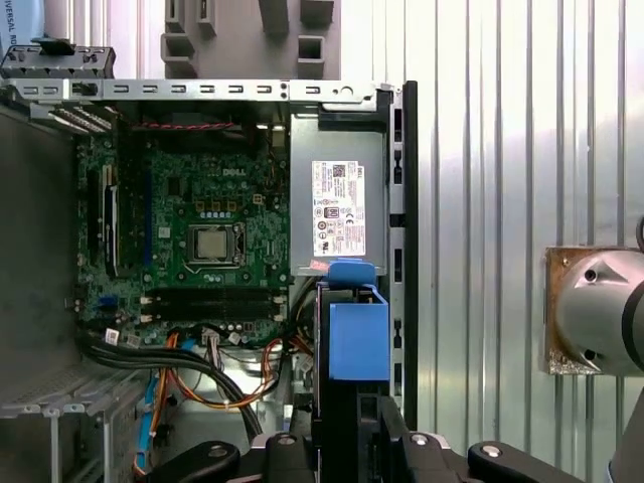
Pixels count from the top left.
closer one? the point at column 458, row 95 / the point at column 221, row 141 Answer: The point at column 221, row 141
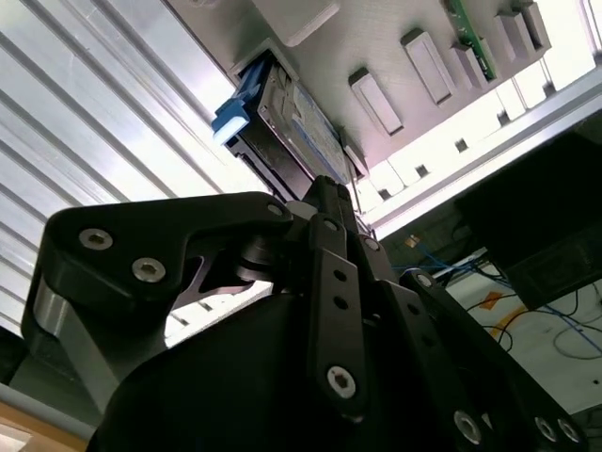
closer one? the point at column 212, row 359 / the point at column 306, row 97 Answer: The point at column 212, row 359
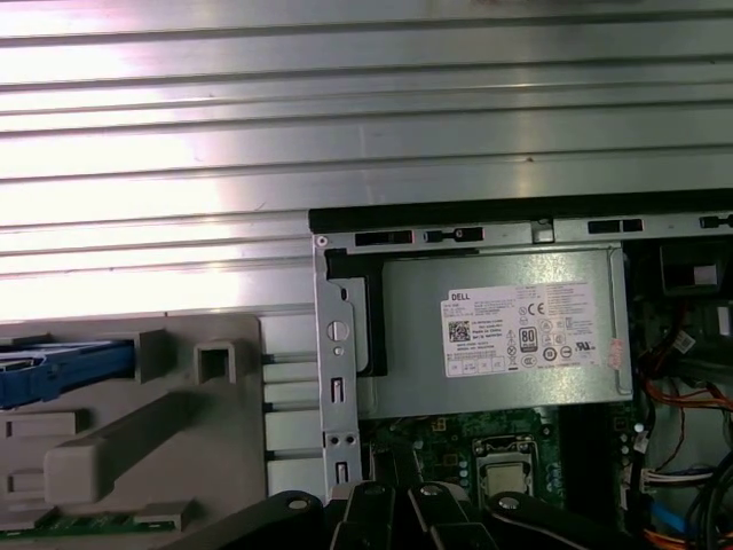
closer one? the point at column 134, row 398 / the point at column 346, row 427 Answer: The point at column 346, row 427
